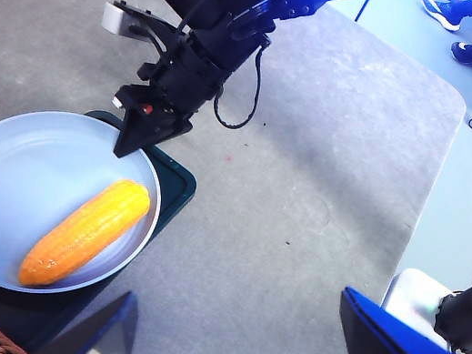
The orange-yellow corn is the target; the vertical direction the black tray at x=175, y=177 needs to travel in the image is down.
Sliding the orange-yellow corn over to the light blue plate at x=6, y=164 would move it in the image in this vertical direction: up.
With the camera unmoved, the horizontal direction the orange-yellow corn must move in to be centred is right.
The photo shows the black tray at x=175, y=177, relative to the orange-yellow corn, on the right.
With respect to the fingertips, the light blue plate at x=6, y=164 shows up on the left side of the frame.
